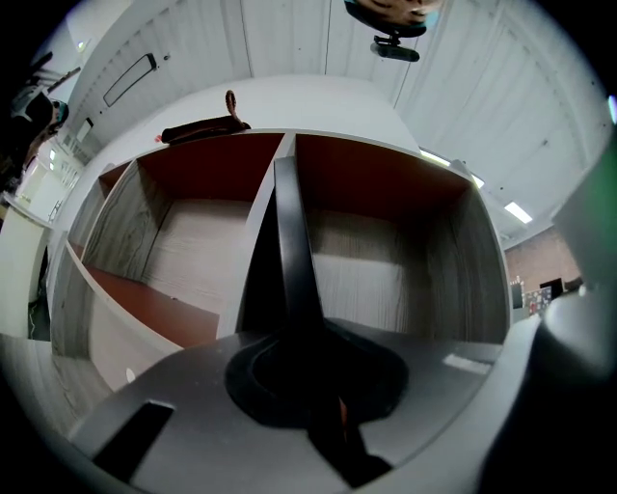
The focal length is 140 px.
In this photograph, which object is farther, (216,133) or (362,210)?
(362,210)

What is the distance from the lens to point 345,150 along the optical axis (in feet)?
0.477

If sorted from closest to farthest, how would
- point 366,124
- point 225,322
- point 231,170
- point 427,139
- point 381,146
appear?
point 225,322, point 381,146, point 231,170, point 366,124, point 427,139

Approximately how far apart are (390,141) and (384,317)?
1.622ft

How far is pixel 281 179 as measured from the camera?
97 millimetres

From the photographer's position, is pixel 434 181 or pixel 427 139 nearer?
pixel 434 181

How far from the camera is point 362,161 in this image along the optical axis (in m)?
0.154

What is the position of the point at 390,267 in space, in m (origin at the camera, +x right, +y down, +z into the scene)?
(0.133, 0.035, 0.220)

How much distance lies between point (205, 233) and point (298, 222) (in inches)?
9.40

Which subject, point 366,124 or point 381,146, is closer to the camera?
point 381,146

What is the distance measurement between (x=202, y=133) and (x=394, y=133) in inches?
22.37

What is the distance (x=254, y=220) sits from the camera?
91 millimetres

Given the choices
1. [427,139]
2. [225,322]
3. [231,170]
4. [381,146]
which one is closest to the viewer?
[225,322]

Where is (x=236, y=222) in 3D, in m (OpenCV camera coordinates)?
(-0.132, -0.043, 0.244)

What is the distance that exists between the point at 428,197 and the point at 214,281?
1.166ft

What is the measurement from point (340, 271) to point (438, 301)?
0.559ft

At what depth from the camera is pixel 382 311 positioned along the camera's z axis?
7.66 inches

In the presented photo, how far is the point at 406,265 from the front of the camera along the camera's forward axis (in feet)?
0.724

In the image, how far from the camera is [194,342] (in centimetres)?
16.6

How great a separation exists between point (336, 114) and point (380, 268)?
0.552 m

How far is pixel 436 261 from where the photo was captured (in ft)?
0.663

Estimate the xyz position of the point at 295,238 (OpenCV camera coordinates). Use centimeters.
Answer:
(-0.8, -0.4, 8.2)

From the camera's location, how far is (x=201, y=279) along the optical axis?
0.205 meters
